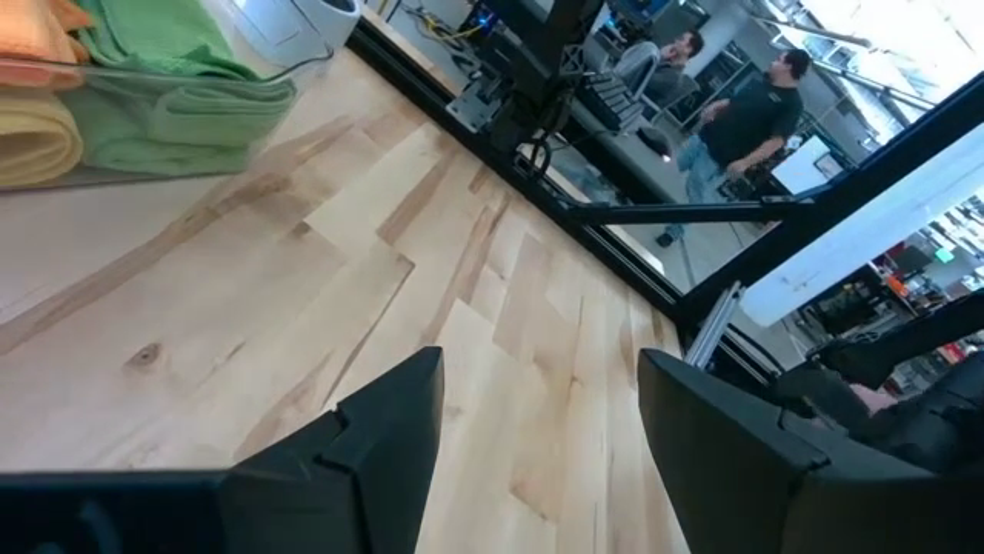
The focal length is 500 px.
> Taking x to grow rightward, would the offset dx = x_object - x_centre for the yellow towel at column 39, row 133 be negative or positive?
negative
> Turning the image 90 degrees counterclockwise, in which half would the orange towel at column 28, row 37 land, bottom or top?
bottom
